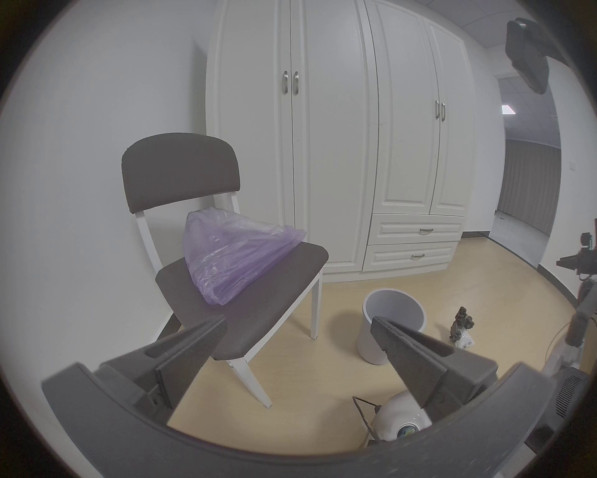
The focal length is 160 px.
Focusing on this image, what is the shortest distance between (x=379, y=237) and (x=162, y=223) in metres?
1.10

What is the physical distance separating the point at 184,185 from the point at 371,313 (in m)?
0.80

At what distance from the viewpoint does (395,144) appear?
0.64 metres

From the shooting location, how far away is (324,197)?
74.7 centimetres

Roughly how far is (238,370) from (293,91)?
91.5 cm

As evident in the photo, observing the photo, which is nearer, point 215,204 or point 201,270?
point 201,270

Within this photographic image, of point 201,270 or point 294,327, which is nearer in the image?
point 201,270

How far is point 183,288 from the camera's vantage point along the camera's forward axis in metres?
0.30

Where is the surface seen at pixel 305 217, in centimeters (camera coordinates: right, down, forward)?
(3.5, -11.1, 78.6)

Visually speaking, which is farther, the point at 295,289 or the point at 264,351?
the point at 264,351

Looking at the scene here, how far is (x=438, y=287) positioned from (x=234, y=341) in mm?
1225

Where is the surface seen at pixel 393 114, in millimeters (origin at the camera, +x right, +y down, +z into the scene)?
(449, -594, 573)

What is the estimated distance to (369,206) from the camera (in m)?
0.77

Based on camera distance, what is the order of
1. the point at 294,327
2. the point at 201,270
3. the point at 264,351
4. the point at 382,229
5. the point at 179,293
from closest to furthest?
1. the point at 201,270
2. the point at 179,293
3. the point at 264,351
4. the point at 294,327
5. the point at 382,229

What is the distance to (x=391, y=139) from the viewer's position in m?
0.63

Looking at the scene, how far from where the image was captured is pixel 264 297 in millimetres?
290

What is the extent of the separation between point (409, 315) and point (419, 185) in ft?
2.18

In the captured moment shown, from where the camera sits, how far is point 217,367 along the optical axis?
1.597 feet

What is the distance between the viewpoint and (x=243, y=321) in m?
0.24

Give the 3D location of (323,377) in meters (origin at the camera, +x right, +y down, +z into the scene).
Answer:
(0.091, 0.504, 0.477)

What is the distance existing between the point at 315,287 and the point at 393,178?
25.94 inches

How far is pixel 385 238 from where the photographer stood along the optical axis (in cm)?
84.8

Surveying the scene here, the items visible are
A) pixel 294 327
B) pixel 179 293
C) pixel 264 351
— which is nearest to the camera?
pixel 179 293
